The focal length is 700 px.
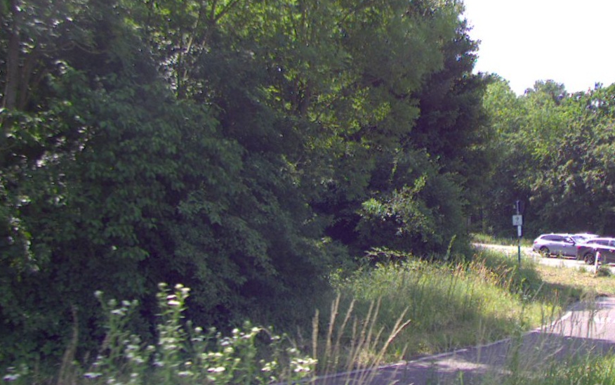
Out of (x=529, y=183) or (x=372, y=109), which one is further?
(x=529, y=183)

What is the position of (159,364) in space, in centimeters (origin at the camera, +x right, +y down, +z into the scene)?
(-181, 202, 851)

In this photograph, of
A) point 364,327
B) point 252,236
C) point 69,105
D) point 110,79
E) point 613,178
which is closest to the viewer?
point 69,105

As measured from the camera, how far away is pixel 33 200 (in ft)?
25.0

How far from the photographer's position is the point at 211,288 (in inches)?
337

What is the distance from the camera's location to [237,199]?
10798 millimetres

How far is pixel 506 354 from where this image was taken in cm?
1012

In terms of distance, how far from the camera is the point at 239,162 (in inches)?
420

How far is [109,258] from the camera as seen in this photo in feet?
27.9

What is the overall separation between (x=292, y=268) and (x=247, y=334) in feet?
5.41

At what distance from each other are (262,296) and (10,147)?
14.6 ft

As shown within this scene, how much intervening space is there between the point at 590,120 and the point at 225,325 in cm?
6569

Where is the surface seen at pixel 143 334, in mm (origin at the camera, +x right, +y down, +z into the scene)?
(-2023, 1698, 8663)

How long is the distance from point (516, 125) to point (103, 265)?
65553mm

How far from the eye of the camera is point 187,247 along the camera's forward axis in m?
8.92

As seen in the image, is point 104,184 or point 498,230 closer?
point 104,184

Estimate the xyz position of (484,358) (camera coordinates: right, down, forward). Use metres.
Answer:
(2.54, 2.29, 9.75)

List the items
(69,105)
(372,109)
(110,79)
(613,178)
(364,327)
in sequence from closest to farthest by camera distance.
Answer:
(69,105), (110,79), (364,327), (372,109), (613,178)

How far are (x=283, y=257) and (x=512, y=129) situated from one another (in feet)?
205

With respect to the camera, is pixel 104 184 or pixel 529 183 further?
pixel 529 183

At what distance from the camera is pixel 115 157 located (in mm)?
8247

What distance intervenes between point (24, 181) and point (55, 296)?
1.43 meters

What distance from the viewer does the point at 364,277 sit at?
15.9 m
